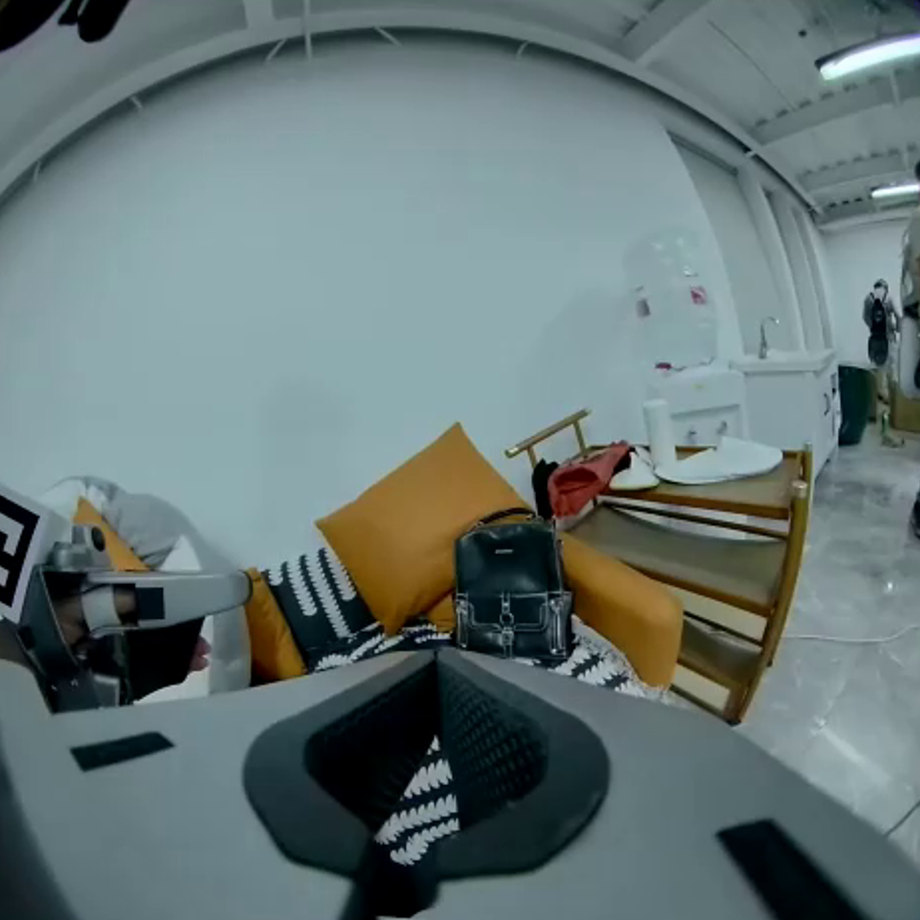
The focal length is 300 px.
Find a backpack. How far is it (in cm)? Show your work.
Position in the image: (514, 582)
Edge pixels: (455, 591), (568, 591)
Size in pixels = 568 - 455 = 113 px
Real size: about 25.1 cm
Depth = focal length * real size / size in pixels = 300 * 25.1 / 113 = 66.6 cm
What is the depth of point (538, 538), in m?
0.624
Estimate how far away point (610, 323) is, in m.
0.966
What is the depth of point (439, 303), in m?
0.833
